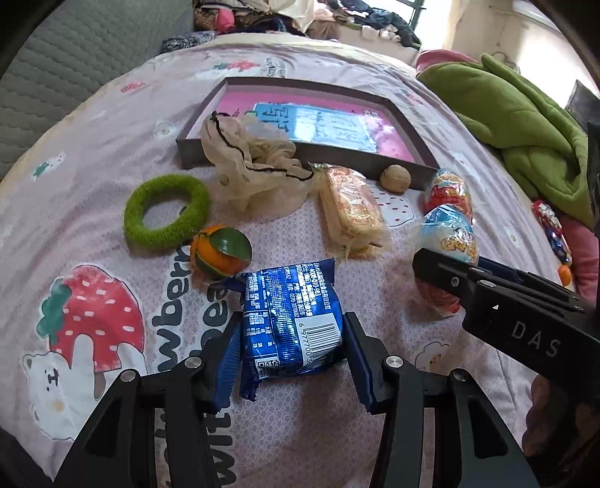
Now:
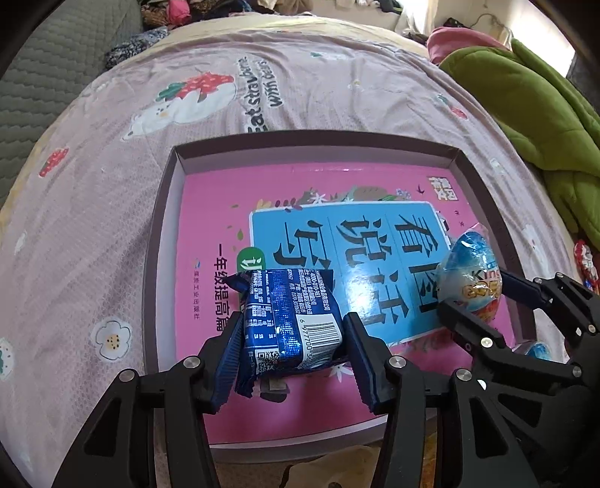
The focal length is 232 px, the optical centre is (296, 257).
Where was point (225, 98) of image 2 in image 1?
[254, 72]
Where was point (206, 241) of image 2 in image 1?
[232, 108]
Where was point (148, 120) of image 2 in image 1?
[206, 74]
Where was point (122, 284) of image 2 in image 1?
[183, 115]
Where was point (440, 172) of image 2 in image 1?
[372, 110]
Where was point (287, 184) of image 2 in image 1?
[277, 98]
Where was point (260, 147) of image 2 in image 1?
[267, 85]
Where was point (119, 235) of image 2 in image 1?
[185, 104]
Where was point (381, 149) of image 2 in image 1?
[332, 93]
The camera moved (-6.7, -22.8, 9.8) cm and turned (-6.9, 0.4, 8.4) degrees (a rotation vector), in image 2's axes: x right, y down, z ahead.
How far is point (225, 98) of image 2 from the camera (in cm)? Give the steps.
Match in image 1: (254, 72)
Lens distortion: too large to triangulate
Depth by eye ≈ 23.2 cm
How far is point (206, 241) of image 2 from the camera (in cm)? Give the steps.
Match in image 1: (232, 108)
Lens distortion: too large to triangulate
Depth by eye ≈ 16.0 cm
